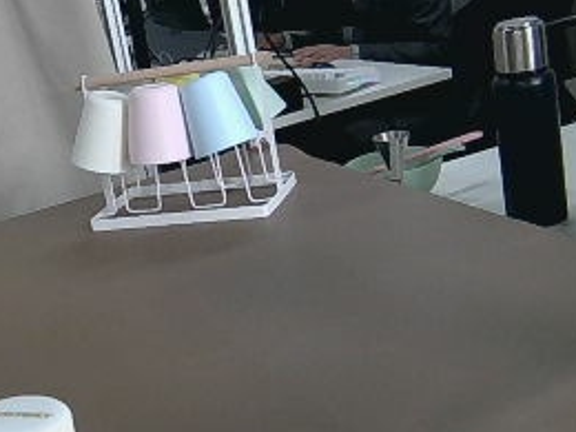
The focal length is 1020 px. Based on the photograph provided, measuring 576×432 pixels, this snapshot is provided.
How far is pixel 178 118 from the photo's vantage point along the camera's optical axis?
1150 mm

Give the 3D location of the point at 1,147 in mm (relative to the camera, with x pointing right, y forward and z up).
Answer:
(-548, 1914, 133)

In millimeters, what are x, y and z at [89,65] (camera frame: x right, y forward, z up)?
(-379, 1940, 290)

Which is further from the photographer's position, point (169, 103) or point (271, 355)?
point (169, 103)

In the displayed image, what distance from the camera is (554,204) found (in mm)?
1286

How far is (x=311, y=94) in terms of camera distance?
2280 mm

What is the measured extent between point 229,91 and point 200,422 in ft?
1.696

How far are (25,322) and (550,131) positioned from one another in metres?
0.662

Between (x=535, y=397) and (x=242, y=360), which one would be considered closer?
(x=535, y=397)

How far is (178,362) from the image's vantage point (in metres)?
0.825

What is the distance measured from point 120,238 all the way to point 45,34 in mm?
849

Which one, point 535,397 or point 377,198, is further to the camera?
point 377,198

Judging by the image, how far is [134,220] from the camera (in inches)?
47.76

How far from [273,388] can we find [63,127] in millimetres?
1308

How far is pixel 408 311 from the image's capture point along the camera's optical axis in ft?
2.797

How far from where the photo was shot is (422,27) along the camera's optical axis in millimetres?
2740

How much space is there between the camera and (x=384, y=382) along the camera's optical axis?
2.425 ft

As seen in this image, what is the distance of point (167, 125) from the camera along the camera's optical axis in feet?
3.751

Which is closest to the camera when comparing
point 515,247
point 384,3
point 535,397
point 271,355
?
point 535,397

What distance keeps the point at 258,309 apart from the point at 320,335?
3.70 inches

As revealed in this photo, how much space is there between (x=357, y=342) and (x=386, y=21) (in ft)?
6.772

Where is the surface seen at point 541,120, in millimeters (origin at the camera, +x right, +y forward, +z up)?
(290, 1254, 110)

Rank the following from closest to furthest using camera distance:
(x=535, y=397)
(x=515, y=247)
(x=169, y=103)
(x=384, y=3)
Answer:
(x=535, y=397), (x=515, y=247), (x=169, y=103), (x=384, y=3)
